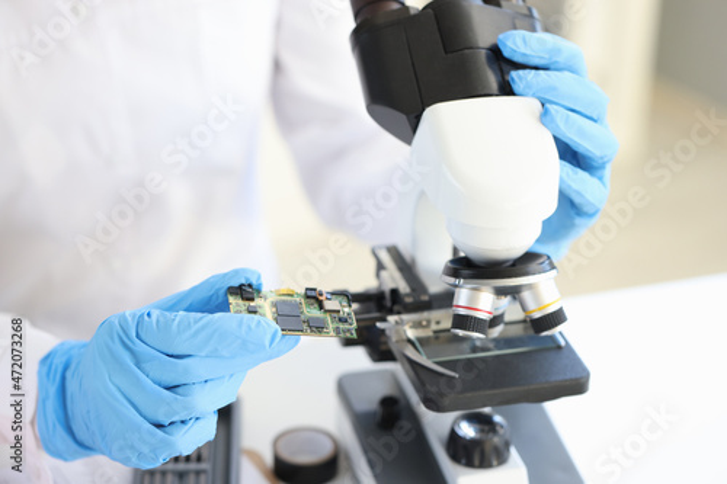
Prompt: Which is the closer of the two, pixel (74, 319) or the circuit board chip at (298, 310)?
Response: the circuit board chip at (298, 310)

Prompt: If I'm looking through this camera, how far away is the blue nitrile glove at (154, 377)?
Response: approximately 25.8 in

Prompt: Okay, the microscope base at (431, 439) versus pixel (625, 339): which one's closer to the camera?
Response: the microscope base at (431, 439)

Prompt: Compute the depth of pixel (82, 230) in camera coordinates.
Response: approximately 34.6 in

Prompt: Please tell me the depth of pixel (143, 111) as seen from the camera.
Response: approximately 34.8 in

